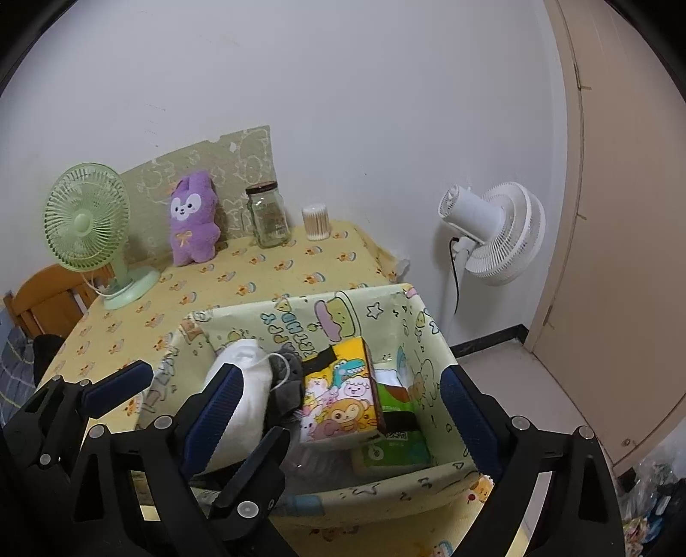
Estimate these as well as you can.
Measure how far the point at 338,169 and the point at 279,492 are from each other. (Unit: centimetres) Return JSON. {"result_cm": 66.9}
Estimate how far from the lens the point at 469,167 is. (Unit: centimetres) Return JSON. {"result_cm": 66.0}
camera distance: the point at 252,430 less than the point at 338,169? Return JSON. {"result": true}
